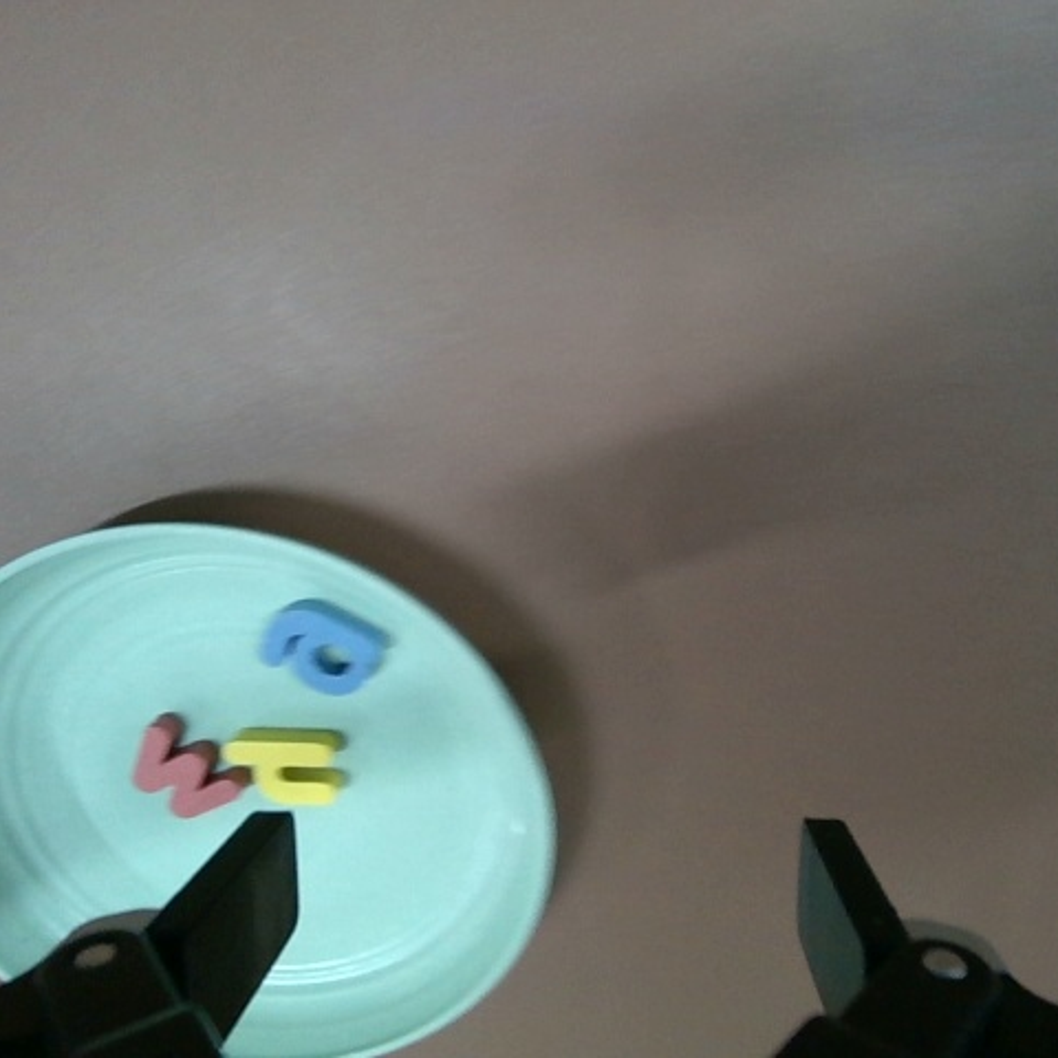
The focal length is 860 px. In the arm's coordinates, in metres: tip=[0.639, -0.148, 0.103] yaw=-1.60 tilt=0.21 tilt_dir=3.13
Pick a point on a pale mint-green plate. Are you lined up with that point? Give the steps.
Pale mint-green plate: pixel (31, 693)
Spot straight below the gripper: (568, 636)
Offset right in the picture ≈ -0.168 m
Offset up in the picture ≈ -0.013 m
Picture right, in the arm's axes = (cos(yaw), sin(yaw)) = (cos(-1.60), sin(-1.60)) = (-0.029, -1.000)
Picture up, in the arm's axes = (-sin(yaw), cos(yaw)) = (1.000, -0.029)
Move = offset right · picture right + offset up · picture up = -0.168 · (-0.029, -1.000) + (-0.013) · (1.000, -0.029) = (-0.008, 0.168) m
Target = tip + move = (0.639, -0.148) + (-0.008, 0.168) = (0.631, 0.020) m
Length of the move = √((-0.008)² + 0.168²) = 0.168 m
Lined up (within 0.02 m)? 0.168 ≥ 0.02, so no
